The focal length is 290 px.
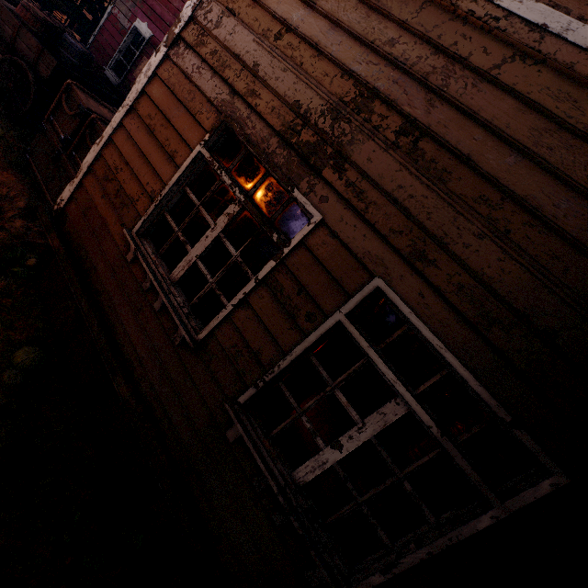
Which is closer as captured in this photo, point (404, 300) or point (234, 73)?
point (404, 300)

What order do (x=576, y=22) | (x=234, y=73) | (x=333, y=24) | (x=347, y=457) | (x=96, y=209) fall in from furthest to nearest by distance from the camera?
(x=347, y=457) → (x=96, y=209) → (x=234, y=73) → (x=333, y=24) → (x=576, y=22)

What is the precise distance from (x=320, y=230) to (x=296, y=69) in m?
1.37

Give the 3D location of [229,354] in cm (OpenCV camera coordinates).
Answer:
(-53, 49, 240)

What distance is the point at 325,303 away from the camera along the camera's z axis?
2.09m

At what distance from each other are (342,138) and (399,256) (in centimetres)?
97

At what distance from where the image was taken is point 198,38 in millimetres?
2852

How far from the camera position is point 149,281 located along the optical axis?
9.16ft

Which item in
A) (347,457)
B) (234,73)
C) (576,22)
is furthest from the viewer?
(347,457)

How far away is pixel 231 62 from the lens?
2660 millimetres

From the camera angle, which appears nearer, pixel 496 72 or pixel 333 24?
pixel 496 72

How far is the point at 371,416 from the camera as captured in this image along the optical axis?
194cm

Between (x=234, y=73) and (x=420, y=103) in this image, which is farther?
(x=234, y=73)

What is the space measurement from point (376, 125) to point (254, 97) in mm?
1133

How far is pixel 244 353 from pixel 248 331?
180 millimetres

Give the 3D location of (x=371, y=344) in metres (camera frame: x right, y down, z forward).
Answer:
(0.52, 0.34, 1.97)

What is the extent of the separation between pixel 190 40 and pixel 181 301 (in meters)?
2.56

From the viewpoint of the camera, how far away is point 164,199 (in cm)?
285

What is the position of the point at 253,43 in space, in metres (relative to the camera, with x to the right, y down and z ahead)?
(-0.35, -2.17, 2.55)

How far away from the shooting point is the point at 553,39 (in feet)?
5.46

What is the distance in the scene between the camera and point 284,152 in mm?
2348

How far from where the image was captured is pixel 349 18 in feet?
7.21

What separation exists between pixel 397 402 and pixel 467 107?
74.4 inches
